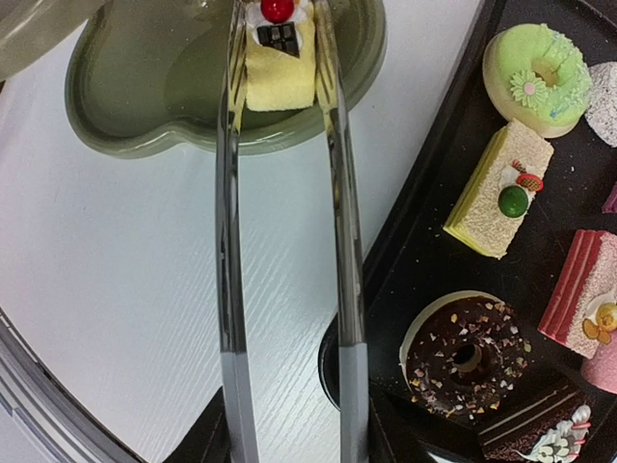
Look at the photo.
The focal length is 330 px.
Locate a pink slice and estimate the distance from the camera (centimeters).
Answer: 578,290, 13.1 centimeters
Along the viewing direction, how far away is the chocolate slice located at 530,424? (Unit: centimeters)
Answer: 13.7 centimeters
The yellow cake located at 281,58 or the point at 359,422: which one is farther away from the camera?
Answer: The yellow cake located at 281,58
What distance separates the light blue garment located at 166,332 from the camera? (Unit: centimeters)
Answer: Not visible
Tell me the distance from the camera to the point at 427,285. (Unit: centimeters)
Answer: 17.3 centimeters
